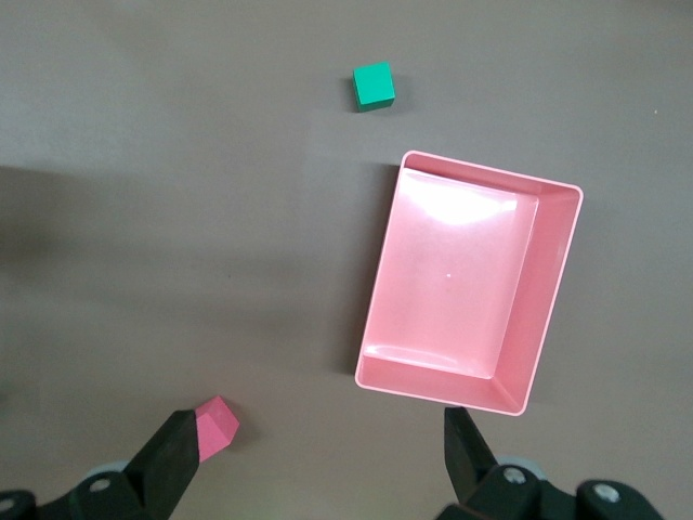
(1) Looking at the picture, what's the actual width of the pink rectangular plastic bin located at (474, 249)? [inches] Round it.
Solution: 10 in
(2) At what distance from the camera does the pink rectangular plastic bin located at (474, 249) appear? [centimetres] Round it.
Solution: 64 cm
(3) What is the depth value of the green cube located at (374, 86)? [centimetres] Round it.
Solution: 56 cm
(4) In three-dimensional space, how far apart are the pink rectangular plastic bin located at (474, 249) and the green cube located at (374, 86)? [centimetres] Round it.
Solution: 28 cm
